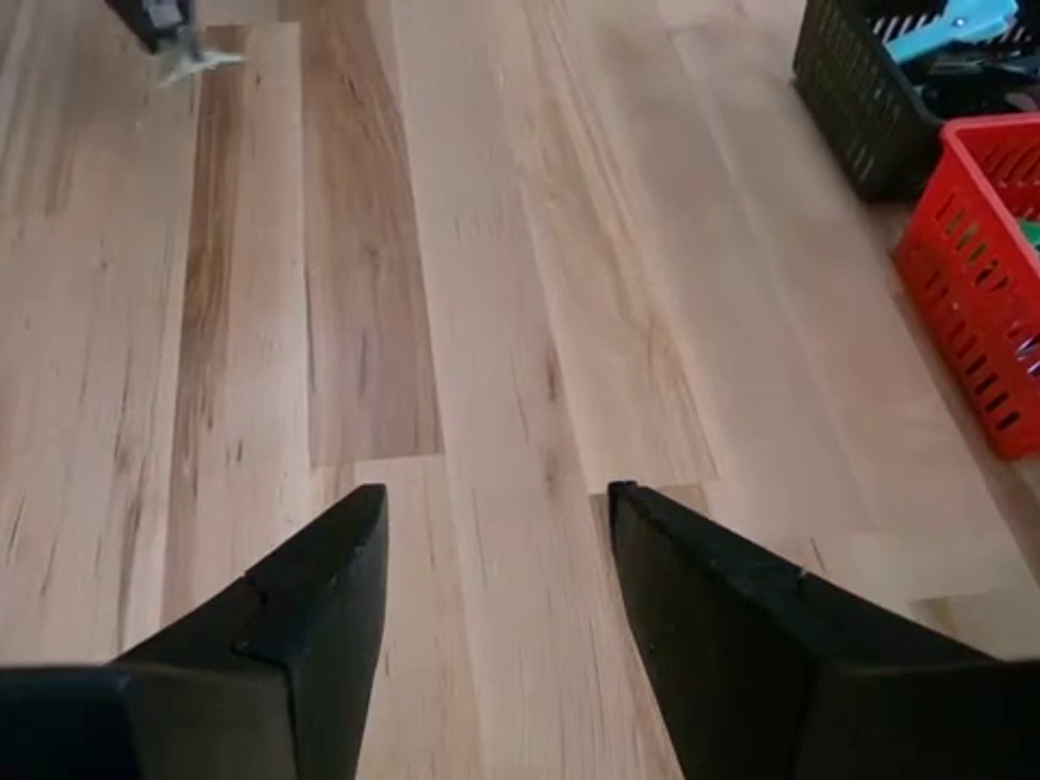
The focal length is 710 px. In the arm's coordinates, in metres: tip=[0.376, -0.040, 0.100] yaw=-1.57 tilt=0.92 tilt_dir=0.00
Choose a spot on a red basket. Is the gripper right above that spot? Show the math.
Red basket: pixel (1030, 165)
Going straight down, the gripper lands at: (477, 657)
Error right in the picture ≈ 0.195 m
Error up in the picture ≈ 0.157 m
Picture right, in the arm's axes = (cos(yaw), sin(yaw)) = (cos(-1.57), sin(-1.57)) = (0.001, -1.000)
Picture up, in the arm's axes = (-sin(yaw), cos(yaw)) = (1.000, 0.001)
Move = error right · picture right + error up · picture up = 0.195 · (0.001, -1.000) + 0.157 · (1.000, 0.001) = (0.157, -0.195) m
Goal = tip + move = (0.376, -0.040) + (0.157, -0.195) = (0.533, -0.235) m
Distance to move = √(0.157² + (-0.195)²) = 0.250 m
Lined up (within 0.02 m)? 0.250 ≥ 0.02, so no
